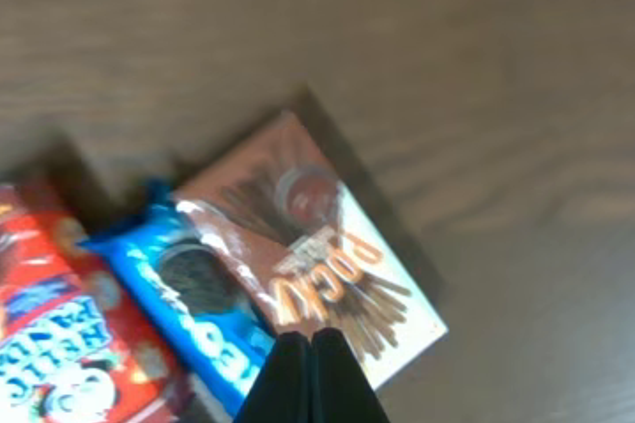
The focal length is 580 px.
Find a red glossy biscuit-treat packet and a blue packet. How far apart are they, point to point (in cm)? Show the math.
Red glossy biscuit-treat packet: pixel (50, 330), depth ≈ 26.4 cm
Blue packet: pixel (179, 282), depth ≈ 27.9 cm
Offset across the image ≈ 6.0 cm
Depth offset = 27.9 − 26.4 = 1.5 cm
Total distance = √(offset across the image² + depth offset²) = √(6.0² + 1.5²) = 6.2 cm
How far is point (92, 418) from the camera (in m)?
0.269
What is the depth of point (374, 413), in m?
0.065
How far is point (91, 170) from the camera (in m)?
0.309
